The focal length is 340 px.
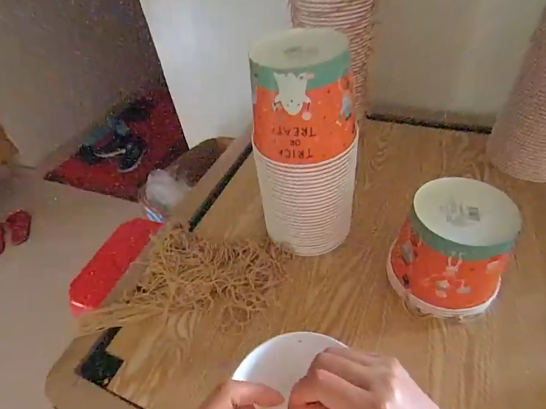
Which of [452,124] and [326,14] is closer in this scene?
[326,14]

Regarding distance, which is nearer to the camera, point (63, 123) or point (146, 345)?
point (146, 345)

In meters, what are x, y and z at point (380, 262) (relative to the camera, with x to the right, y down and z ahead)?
(0.186, 0.101, 0.590)

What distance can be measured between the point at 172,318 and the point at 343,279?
29.1 cm

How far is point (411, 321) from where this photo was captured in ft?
1.70

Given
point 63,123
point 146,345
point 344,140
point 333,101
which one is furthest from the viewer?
point 63,123

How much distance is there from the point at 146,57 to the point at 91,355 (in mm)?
929

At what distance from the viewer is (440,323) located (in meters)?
0.52

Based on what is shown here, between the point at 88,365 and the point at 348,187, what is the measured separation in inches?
19.75

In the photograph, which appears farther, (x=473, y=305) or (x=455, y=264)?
(x=473, y=305)

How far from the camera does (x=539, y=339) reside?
486 mm

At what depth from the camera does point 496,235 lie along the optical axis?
0.42m

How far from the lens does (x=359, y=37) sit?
2.250 ft

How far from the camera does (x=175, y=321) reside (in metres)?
0.55

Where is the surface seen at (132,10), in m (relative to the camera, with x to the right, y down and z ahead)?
(-0.430, -0.592, 1.039)

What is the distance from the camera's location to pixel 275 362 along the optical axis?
0.38 metres

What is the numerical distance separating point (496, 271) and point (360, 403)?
14.46 inches

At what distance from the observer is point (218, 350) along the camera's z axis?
1.716ft

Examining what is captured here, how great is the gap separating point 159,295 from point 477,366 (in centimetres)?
49.2

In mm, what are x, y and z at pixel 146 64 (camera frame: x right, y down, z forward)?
(-415, -460, 1111)

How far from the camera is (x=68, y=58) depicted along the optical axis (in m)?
0.92

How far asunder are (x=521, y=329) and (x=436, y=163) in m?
0.40

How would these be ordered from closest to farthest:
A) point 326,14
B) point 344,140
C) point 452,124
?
point 344,140 → point 326,14 → point 452,124
